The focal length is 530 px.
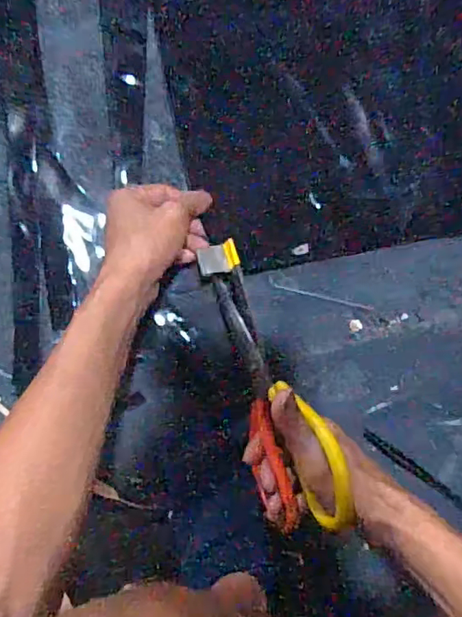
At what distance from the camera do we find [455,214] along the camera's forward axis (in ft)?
1.786

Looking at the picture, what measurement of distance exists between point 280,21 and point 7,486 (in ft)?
1.480

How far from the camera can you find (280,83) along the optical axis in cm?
51.3

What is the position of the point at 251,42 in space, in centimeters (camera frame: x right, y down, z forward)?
(1.9, -25.5, 49.8)

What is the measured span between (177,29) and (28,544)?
0.443m

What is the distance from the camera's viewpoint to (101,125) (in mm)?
497

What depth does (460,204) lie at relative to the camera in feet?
1.774

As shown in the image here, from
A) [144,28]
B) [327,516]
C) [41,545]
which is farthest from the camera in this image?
[144,28]

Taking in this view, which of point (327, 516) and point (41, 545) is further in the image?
point (327, 516)

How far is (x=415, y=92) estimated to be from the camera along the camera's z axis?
1.727 feet

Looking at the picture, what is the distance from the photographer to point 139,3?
0.476 meters

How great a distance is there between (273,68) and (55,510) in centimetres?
42.7

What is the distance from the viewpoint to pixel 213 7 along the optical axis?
480 millimetres

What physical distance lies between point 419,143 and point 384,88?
0.065 meters

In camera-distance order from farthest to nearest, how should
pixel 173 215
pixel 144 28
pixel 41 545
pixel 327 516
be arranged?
1. pixel 144 28
2. pixel 173 215
3. pixel 327 516
4. pixel 41 545

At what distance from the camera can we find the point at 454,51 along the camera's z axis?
1.669 feet

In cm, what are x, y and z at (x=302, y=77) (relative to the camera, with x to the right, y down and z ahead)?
(7.0, -22.6, 51.1)

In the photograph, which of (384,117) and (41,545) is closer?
(41,545)

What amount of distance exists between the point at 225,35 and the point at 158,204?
0.640 feet

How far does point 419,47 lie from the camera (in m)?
0.506

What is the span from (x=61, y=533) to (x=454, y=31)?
543 millimetres

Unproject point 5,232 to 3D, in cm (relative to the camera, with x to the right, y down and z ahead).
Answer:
(-21.6, -7.3, 49.6)

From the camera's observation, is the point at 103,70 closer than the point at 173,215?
No
